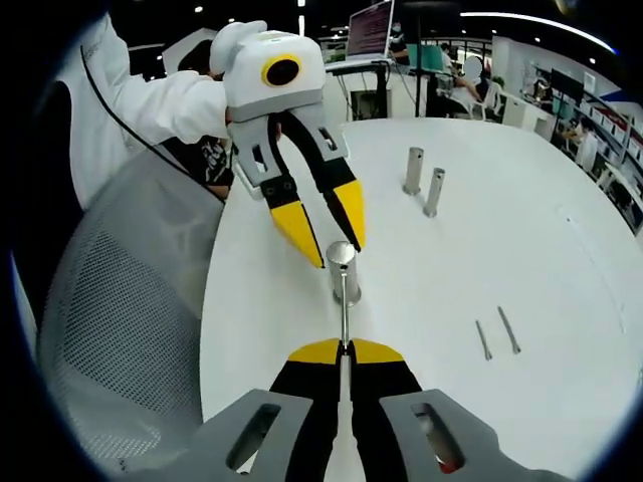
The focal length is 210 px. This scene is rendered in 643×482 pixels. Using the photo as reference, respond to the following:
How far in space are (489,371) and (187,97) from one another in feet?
1.329

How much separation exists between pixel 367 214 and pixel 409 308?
0.129 m

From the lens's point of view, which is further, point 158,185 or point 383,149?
point 383,149

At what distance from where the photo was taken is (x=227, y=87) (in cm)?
10.3

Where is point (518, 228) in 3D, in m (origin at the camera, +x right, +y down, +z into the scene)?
(0.257, -0.026, 0.216)

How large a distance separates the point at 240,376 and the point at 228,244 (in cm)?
16.5

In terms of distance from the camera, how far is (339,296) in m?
0.183

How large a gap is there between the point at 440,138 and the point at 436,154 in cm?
10.4

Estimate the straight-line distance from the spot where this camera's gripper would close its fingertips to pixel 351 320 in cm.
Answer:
5.0

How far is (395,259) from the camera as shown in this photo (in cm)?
21.1

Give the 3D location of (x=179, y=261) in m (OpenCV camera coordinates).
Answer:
(-0.205, 0.019, 0.229)

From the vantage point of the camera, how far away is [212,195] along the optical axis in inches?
12.05

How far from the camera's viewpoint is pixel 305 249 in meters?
0.134

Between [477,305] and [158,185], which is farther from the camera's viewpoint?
[158,185]

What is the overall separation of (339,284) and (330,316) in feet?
0.128

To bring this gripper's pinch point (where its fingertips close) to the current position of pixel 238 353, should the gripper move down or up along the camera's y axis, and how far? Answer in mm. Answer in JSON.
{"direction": "down", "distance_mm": 34}

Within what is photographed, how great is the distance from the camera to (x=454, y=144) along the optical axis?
0.388 metres

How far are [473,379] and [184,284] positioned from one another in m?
0.328

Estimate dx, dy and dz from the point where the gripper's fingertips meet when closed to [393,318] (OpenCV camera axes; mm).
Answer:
(46, 0, 46)

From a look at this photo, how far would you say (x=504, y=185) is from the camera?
0.919ft

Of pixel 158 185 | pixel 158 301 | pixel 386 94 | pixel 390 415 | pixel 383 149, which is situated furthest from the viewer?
pixel 386 94

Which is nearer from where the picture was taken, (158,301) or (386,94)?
(158,301)

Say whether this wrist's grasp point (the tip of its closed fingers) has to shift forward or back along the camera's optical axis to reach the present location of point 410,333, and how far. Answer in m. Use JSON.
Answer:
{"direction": "forward", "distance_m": 0.035}

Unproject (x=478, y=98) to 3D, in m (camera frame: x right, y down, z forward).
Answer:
(1.525, -1.570, 1.468)

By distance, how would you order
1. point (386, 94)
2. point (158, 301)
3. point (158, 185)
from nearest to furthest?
point (158, 301) → point (158, 185) → point (386, 94)

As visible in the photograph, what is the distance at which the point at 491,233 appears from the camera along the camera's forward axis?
0.217 metres

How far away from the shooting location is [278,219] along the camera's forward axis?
13.2cm
